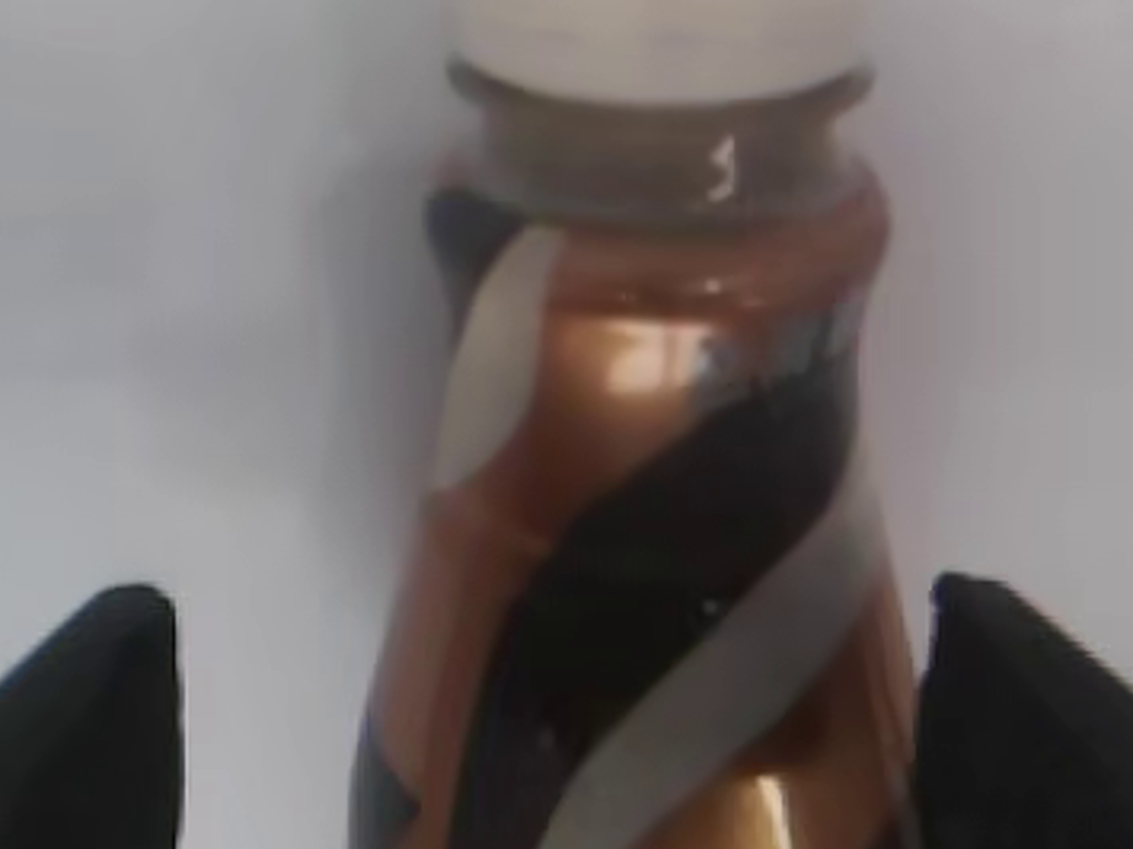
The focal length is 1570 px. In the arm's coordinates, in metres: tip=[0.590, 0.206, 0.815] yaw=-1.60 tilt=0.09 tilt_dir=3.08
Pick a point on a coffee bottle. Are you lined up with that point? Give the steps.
Coffee bottle: at (636, 623)
Going straight down, the gripper lands at: (555, 660)
Error right in the picture ≈ 0.006 m
Error up in the picture ≈ 0.004 m
Picture right, in the arm's axes = (cos(yaw), sin(yaw)) = (cos(-1.60), sin(-1.60)) = (-0.029, -1.000)
Picture up, in the arm's axes = (-sin(yaw), cos(yaw)) = (1.000, -0.029)
Move = error right × picture right + error up × picture up = 0.006 × (-0.029, -1.000) + 0.004 × (1.000, -0.029) = (0.004, -0.006) m
Goal = tip + move = (0.590, 0.206) + (0.004, -0.006) = (0.594, 0.200) m
Length of the move = √(0.004² + (-0.006)²) = 0.007 m
Lined up (within 0.02 m)? 0.007 < 0.02, so yes
